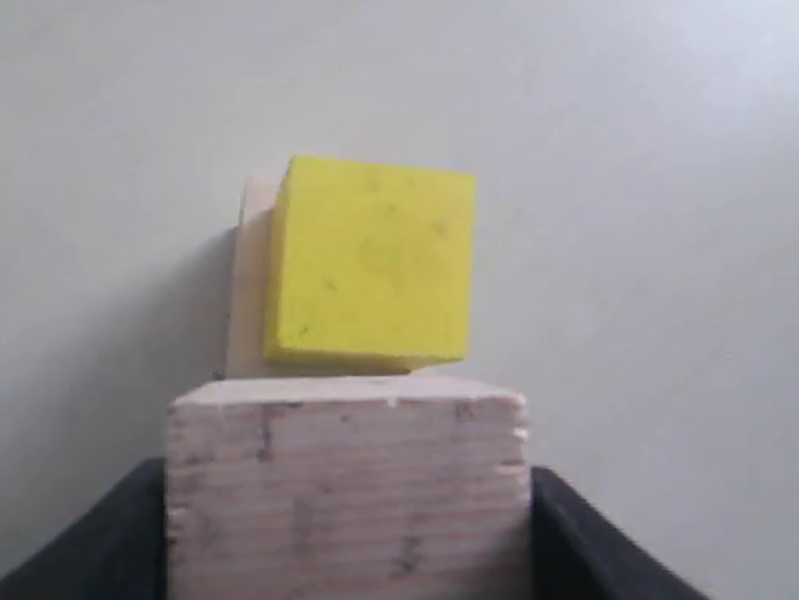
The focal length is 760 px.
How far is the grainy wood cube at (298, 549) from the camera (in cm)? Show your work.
Real span ~ 4.7 cm
Edge pixels: (170, 551), (527, 548)
Apparent span = sqrt((527 - 170)**2 + (551 - 548)**2) = 357 px
Distance from the camera = focal length * real span / apparent span = 760 * 4.7 / 357 = 10.0 cm
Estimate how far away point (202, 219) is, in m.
0.369
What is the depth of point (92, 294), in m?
0.355
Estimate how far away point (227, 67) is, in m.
0.380
